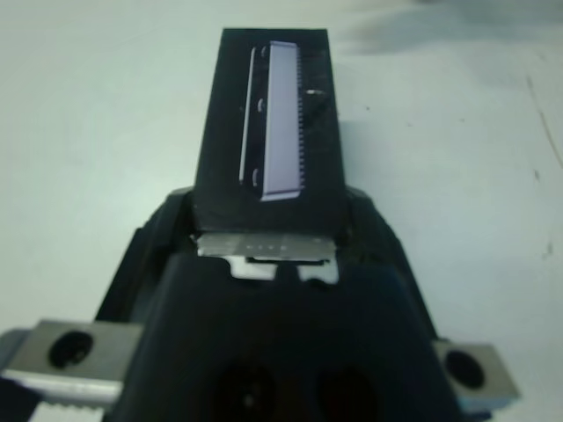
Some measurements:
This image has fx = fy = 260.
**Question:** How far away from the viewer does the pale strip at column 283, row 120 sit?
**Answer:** Looks like 10.6 centimetres.

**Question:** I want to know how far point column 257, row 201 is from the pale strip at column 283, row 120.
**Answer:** approx 3.8 centimetres

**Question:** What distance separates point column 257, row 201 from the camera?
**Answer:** It's roughly 9.1 centimetres from the lens.

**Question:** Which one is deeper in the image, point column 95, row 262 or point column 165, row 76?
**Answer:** The farther one is point column 165, row 76.

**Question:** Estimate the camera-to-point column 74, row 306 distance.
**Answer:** Close to 17.5 centimetres.

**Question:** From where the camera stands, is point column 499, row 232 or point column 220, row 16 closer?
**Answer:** Should be point column 499, row 232.

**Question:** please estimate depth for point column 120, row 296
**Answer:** Somewhere near 6.4 centimetres.

